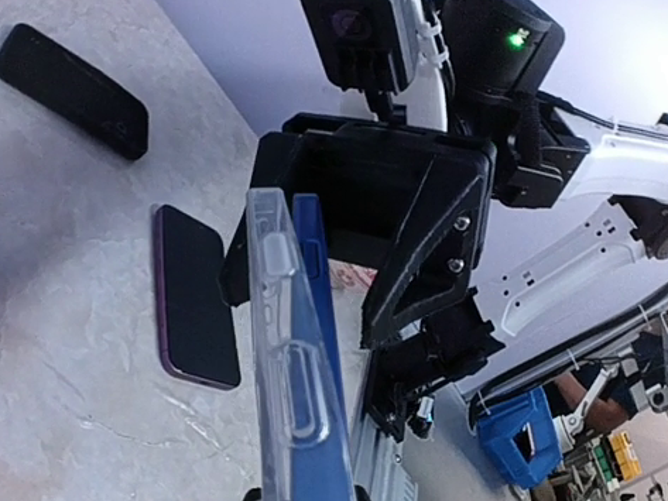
Find the real distance, not the image one, between the point at [84, 391] and the point at [531, 280]. (in cm)
49.5 centimeters
Camera-to-point at [47, 167] range? (in cm)
29.8 centimeters
distance camera the point at [431, 243]
(in cm)
17.7 centimeters
